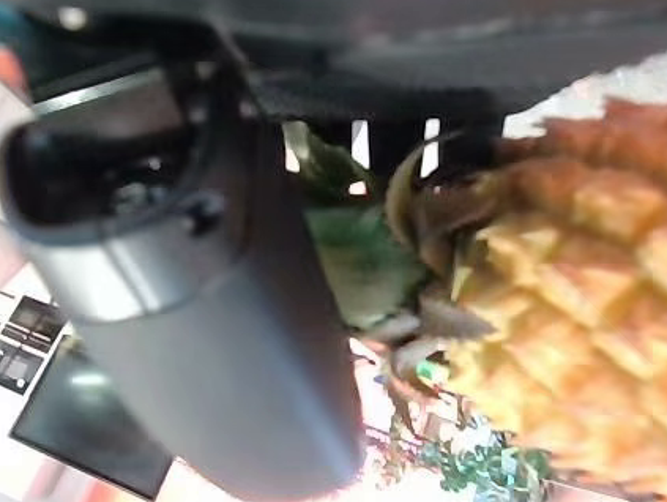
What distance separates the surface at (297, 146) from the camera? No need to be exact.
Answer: The depth is 12 centimeters.
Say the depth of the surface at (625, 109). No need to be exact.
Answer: Close to 11 centimeters.
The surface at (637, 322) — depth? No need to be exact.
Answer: Around 9 centimeters.
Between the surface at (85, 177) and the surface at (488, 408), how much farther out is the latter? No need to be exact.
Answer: Around 6 centimeters, I think.
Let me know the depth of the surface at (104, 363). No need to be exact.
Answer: Around 7 centimeters.
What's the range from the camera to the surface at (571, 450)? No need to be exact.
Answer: Looks like 11 centimeters.
